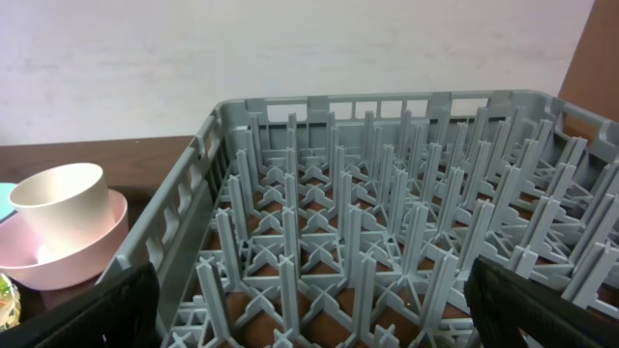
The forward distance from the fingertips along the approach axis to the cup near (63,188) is 211 mm.
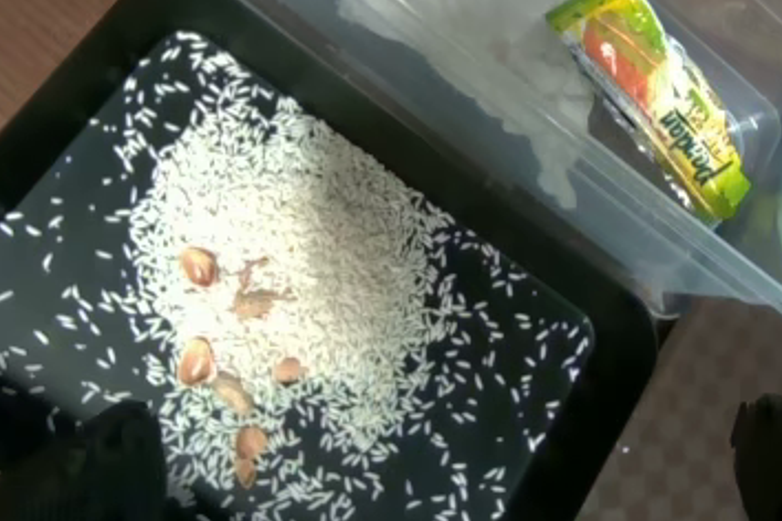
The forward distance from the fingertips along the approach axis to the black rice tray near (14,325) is 158 mm.
